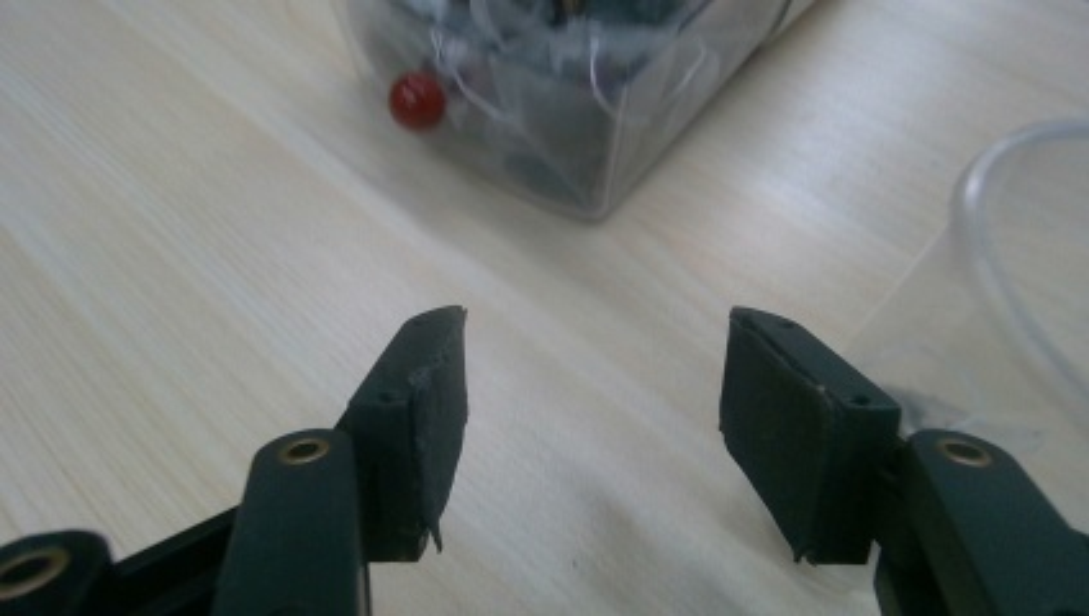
Input: Looking at the picture, what's the actual width of the small red knob? In cm, please. Just the number.
Output: 1.7
